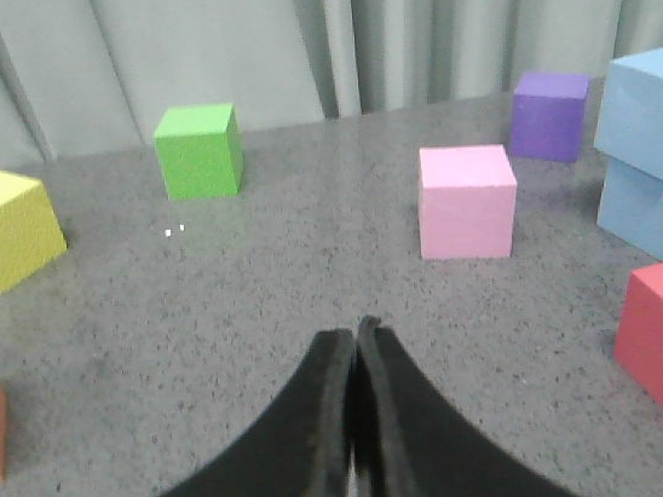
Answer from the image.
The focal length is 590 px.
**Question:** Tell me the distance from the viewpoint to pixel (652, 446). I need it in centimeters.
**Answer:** ~28.6 centimeters

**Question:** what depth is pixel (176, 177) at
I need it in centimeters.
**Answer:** ~51.9 centimeters

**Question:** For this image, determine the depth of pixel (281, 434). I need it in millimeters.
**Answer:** ~79 millimeters

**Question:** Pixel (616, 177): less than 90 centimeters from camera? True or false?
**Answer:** true

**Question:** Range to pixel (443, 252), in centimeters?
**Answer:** ~42.2 centimeters

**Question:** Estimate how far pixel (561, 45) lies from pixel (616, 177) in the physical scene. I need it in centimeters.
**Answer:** ~33.6 centimeters

